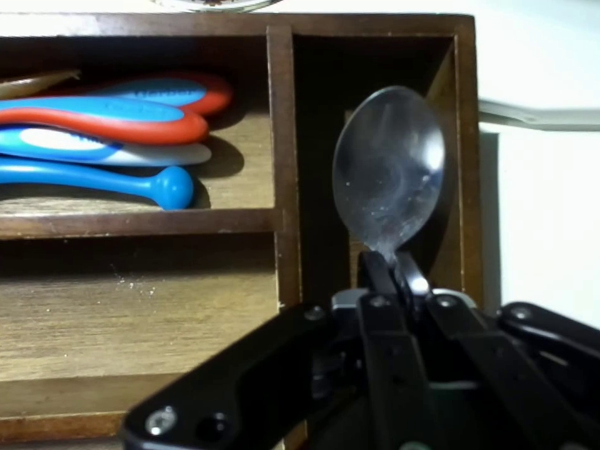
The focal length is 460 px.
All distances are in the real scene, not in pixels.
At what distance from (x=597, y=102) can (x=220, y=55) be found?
201mm

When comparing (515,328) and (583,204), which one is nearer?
(515,328)

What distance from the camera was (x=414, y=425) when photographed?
0.074 m

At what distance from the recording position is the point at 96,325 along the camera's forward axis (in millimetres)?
204

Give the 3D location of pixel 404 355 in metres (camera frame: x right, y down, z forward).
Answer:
(0.022, 0.027, 0.096)

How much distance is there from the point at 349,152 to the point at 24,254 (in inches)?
5.84

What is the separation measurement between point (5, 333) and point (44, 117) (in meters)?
0.096

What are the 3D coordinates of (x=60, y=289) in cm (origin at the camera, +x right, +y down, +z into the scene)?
(-10.6, 2.8, 20.4)

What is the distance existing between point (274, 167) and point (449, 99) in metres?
0.074

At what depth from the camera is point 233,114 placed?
209mm

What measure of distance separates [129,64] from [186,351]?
0.125 metres

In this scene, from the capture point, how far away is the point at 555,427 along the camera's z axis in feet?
0.239

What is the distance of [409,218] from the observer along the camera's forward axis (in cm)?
17.1

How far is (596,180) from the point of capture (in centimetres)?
22.7

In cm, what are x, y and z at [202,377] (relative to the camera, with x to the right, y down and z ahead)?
(-2.0, 3.2, 9.6)

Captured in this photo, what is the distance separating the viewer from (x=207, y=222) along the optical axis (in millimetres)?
165

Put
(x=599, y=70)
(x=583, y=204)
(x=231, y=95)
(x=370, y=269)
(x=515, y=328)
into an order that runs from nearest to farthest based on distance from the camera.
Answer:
(x=515, y=328)
(x=370, y=269)
(x=231, y=95)
(x=583, y=204)
(x=599, y=70)

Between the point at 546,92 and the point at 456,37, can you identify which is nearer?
the point at 456,37

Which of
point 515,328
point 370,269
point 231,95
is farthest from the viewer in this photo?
point 231,95

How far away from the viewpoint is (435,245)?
193mm

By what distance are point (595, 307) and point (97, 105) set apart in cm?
24.7

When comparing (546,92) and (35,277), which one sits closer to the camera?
(35,277)

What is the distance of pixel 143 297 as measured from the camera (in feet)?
0.674
